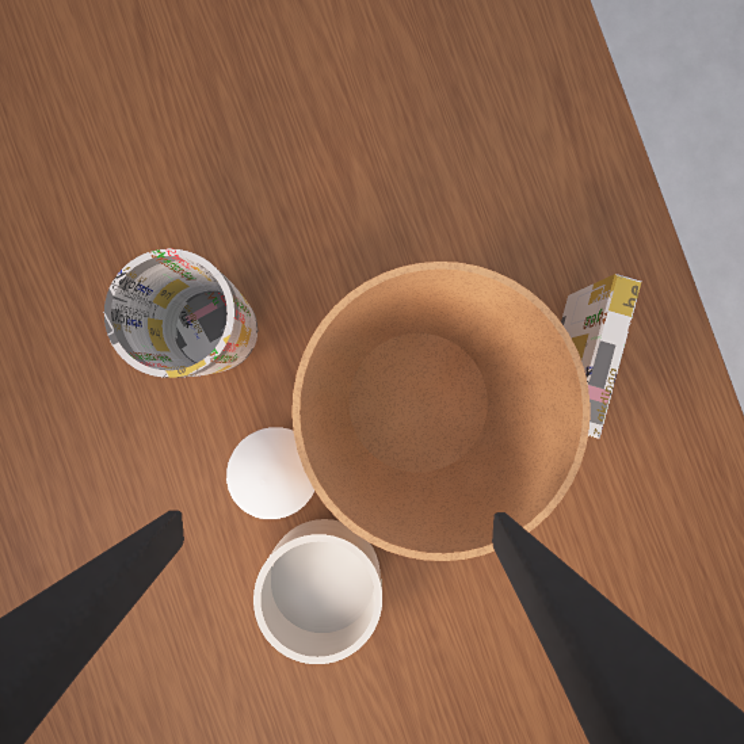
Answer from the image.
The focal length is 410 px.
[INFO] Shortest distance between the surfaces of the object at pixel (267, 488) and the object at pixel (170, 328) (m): 0.03
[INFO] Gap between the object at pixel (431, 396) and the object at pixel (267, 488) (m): 0.01
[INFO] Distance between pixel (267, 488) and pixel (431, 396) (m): 0.09
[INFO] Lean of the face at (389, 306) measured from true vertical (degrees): 10
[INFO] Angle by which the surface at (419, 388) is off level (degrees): 0
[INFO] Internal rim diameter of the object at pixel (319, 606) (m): 0.05
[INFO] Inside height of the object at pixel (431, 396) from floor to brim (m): 0.07
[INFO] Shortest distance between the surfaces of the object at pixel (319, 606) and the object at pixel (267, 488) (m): 0.01
